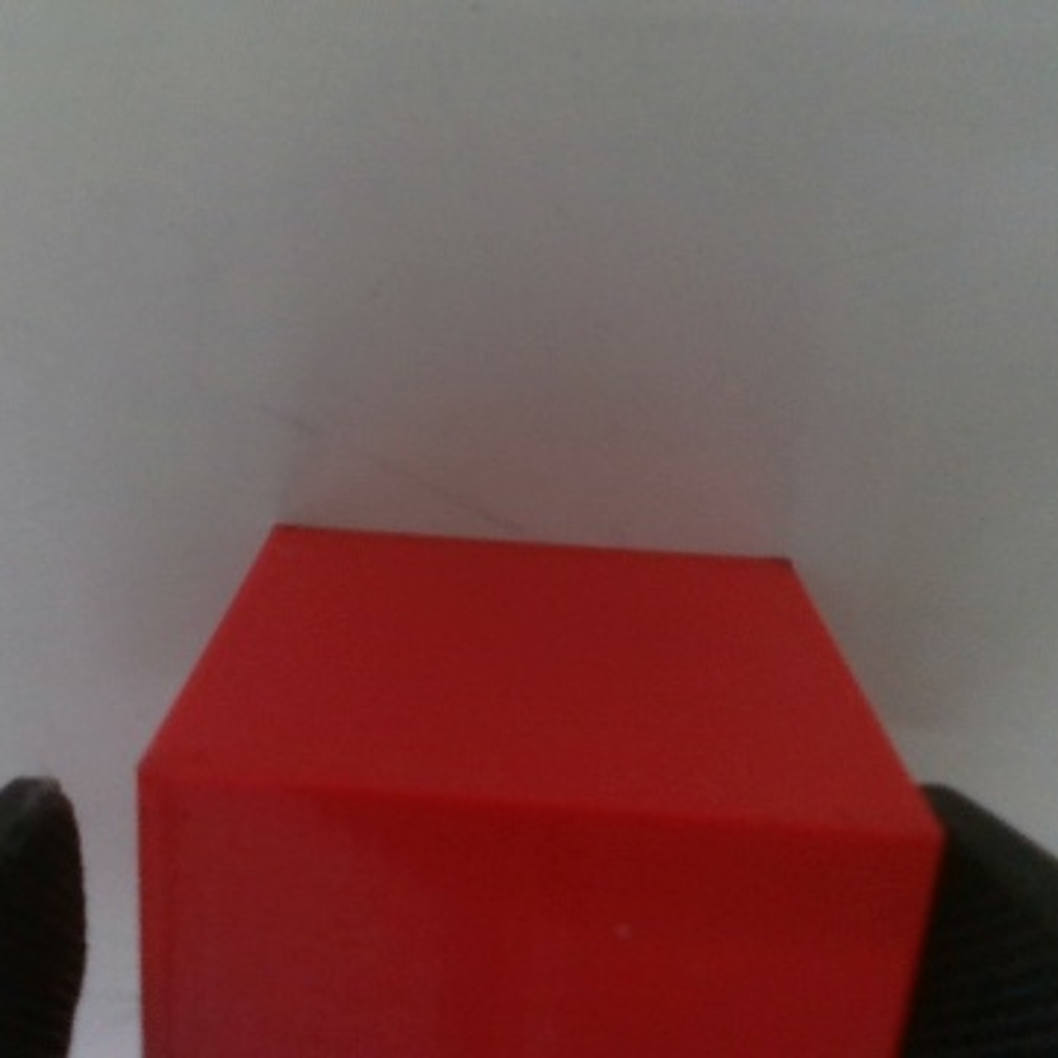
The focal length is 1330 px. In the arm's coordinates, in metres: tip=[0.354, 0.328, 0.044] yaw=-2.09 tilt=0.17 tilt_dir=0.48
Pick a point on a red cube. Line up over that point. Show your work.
Red cube: at (530, 794)
Spot straight below the gripper: (472, 882)
Error right in the picture ≈ 0.006 m
Error up in the picture ≈ 0.020 m
Picture right, in the arm's axes = (cos(yaw), sin(yaw)) = (cos(-2.09), sin(-2.09)) = (-0.496, -0.868)
Picture up, in the arm's axes = (-sin(yaw), cos(yaw)) = (0.868, -0.496)
Move = error right × picture right + error up × picture up = 0.006 × (-0.496, -0.868) + 0.020 × (0.868, -0.496) = (0.014, -0.015) m
New position = tip + move = (0.354, 0.328) + (0.014, -0.015) = (0.368, 0.313) m
Distance to move = √(0.014² + (-0.015)²) = 0.021 m
Lined up already (within 0.02 m)? 0.021 ≥ 0.02, so no
